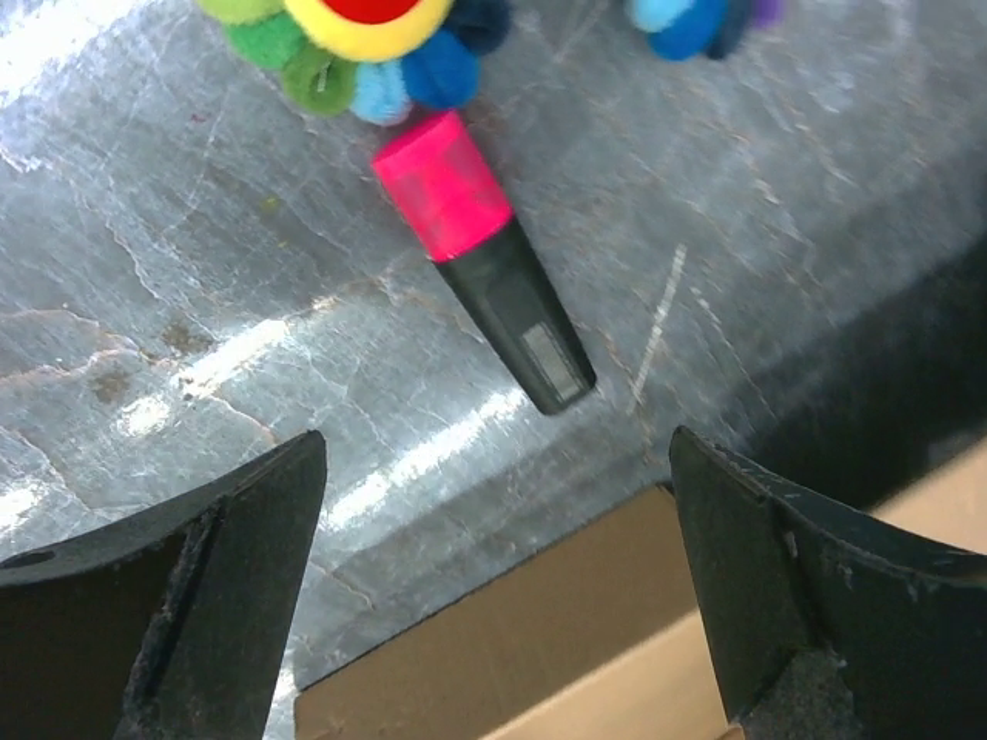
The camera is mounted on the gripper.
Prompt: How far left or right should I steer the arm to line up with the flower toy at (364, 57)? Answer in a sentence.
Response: I'd say 30 millimetres left.

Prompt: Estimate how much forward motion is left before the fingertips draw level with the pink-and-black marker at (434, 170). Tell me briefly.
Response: About 58 millimetres.

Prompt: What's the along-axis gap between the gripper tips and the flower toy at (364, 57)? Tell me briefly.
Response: About 63 millimetres, forward only.

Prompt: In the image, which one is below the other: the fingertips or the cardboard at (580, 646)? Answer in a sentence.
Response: The cardboard at (580, 646) appears below the fingertips in the image.

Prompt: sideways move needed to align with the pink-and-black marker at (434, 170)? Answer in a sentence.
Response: My estimate is 16 millimetres left.

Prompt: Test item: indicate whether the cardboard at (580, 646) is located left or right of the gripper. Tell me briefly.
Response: Right, I think.

